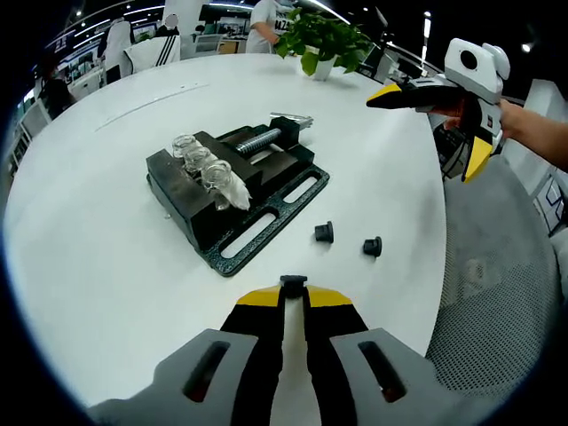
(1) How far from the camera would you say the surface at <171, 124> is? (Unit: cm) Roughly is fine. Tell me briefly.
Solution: Looks like 23cm.
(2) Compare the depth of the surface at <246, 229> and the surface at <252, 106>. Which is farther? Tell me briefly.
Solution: Farther: the surface at <252, 106>
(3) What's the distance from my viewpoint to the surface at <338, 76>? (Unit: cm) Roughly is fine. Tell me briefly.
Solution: Depth: 83cm.
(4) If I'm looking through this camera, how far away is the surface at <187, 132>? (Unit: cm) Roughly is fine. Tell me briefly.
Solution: Somewhere near 22cm.
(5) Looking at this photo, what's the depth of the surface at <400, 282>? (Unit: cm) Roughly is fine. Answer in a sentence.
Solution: The camera is 15cm from the surface at <400, 282>.
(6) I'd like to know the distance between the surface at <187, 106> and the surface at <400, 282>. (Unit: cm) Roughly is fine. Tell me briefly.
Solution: Straight line: 42cm.
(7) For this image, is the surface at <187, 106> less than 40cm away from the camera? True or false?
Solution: True
